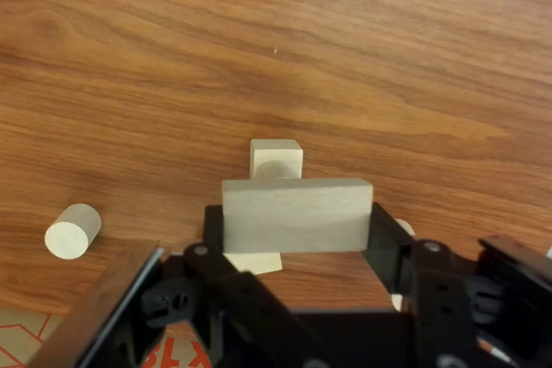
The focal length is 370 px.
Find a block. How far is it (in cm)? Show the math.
Location: (297, 217)
Endpoints: (223, 215), (370, 215)
Size in pixels = 370 - 223 = 147 px
Actual size ~ 6.0 cm
Distance = focal length * actual size / size in pixels = 370 * 6.0 / 147 = 15.1 cm
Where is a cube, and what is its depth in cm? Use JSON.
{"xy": [277, 148], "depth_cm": 23.7}
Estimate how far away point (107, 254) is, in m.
0.298
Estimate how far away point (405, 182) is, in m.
0.276
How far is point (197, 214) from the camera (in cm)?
28.5
